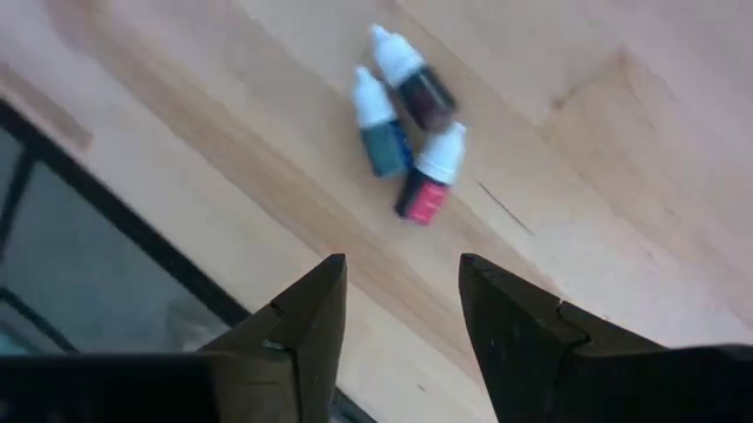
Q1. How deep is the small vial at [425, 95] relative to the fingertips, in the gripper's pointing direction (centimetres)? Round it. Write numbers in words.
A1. seven centimetres

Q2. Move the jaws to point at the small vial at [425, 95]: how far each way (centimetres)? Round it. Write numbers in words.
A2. one centimetre to the right, four centimetres up

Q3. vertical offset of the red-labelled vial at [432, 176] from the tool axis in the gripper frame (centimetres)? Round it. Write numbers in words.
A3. one centimetre up

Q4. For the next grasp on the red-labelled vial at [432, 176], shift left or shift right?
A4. right

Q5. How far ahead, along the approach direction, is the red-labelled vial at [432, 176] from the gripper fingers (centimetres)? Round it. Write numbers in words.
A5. six centimetres

